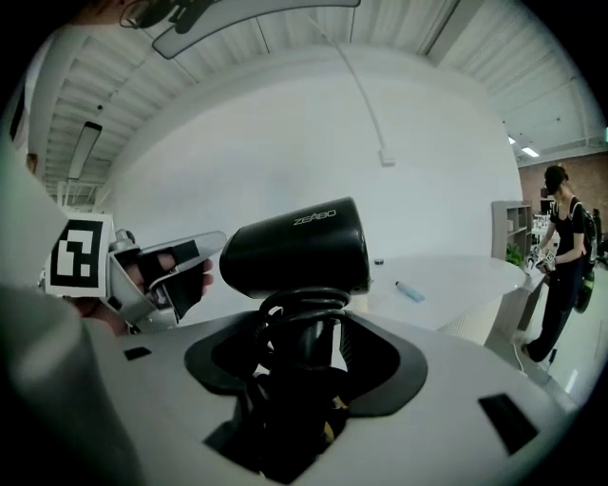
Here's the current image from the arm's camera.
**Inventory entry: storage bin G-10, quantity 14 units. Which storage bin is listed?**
The listed storage bin is G-10.

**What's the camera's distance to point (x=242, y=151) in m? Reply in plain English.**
0.743 m.

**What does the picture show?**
A fisheye view shows a black hair dryer with its cord wrapped around it in front of a white table, with a person standing in the background on the right.

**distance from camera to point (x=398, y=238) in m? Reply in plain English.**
Looks like 0.742 m.

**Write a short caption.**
A black hair dryer up close in a bright room with white walls.

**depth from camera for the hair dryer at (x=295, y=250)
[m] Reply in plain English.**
0.095 m or so.

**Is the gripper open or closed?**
Can't tell from this view

